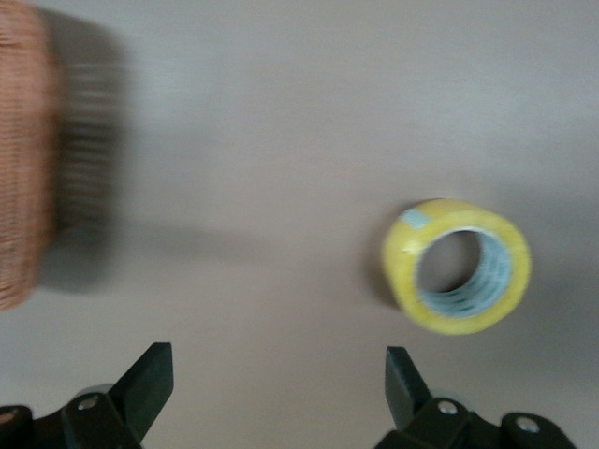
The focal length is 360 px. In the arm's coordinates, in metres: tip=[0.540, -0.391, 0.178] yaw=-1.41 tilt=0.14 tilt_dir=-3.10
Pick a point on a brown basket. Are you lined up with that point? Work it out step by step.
Brown basket: at (28, 77)
Going straight down, the gripper lands at: (294, 251)
Gap right in the picture ~ -0.178 m
Gap up in the picture ~ 0.146 m
Picture right, in the arm's axes = (cos(yaw), sin(yaw)) = (cos(-1.41), sin(-1.41)) = (0.160, -0.987)
Picture up, in the arm's axes = (-sin(yaw), cos(yaw)) = (0.987, 0.160)
Move = gap right * picture right + gap up * picture up = -0.178 * (0.160, -0.987) + 0.146 * (0.987, 0.160) = (0.116, 0.199) m
Goal = tip + move = (0.540, -0.391) + (0.116, 0.199) = (0.656, -0.192) m
Length of the move = sqrt(0.116**2 + 0.199**2) = 0.230 m
Lined up (within 0.02 m)? 0.230 >= 0.02, so no
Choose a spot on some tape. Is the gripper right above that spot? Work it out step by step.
Tape: at (466, 309)
Going straight down, the gripper lands at: (294, 251)
Gap right in the picture ~ 0.149 m
Gap up in the picture ~ -0.043 m
Picture right, in the arm's axes = (cos(yaw), sin(yaw)) = (cos(-1.41), sin(-1.41)) = (0.160, -0.987)
Picture up, in the arm's axes = (-sin(yaw), cos(yaw)) = (0.987, 0.160)
Move = gap right * picture right + gap up * picture up = 0.149 * (0.160, -0.987) + (-0.043) * (0.987, 0.160) = (-0.019, -0.154) m
Goal = tip + move = (0.540, -0.391) + (-0.019, -0.154) = (0.521, -0.545) m
Length of the move = sqrt((-0.019)**2 + (-0.154)**2) = 0.155 m
Lined up (within 0.02 m)? 0.155 >= 0.02, so no
